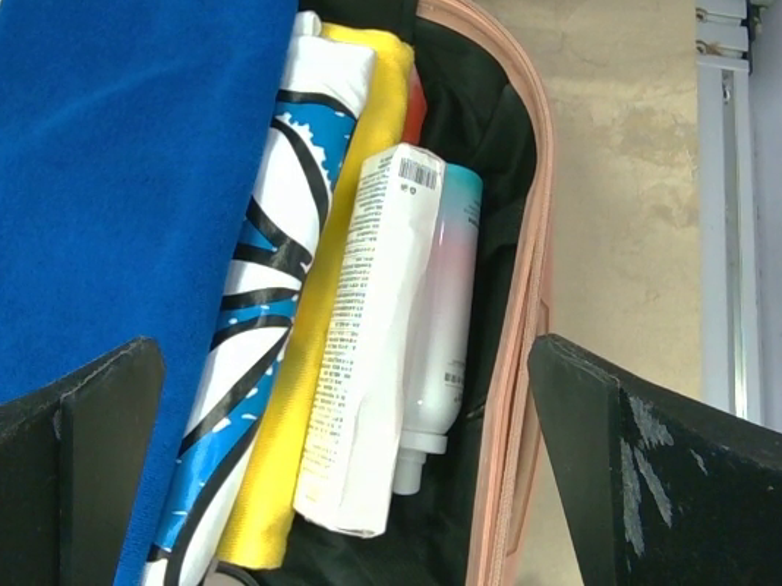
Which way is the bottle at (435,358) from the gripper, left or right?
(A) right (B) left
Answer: (A)
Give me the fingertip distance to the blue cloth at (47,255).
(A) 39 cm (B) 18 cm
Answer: (B)
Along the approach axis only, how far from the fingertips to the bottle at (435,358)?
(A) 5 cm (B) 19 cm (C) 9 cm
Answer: (C)
